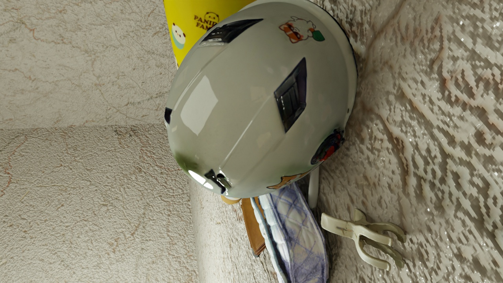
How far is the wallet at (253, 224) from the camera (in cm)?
77.3
